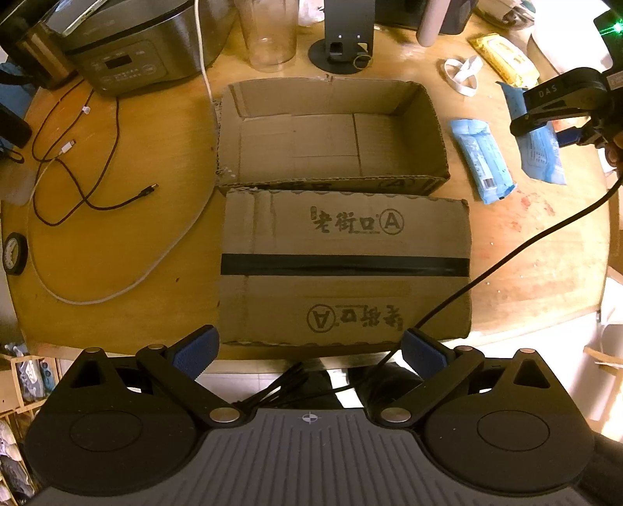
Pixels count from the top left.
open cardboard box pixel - (331, 136)
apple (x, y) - Not in frame
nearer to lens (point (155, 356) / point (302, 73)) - Point (155, 356)
